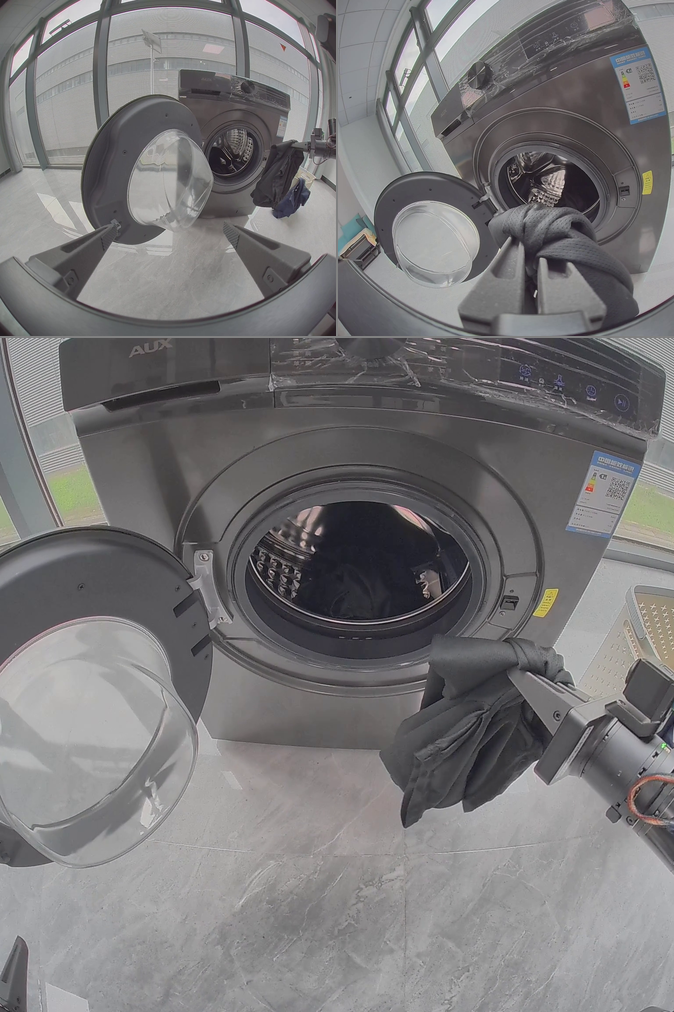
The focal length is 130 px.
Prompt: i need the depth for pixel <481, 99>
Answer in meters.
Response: 0.269

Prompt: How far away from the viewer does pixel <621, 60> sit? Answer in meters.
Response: 0.108

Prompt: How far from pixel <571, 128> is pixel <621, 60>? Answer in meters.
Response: 0.140

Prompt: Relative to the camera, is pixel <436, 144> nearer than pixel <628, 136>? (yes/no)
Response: no

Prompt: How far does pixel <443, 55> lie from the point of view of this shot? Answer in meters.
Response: 1.178

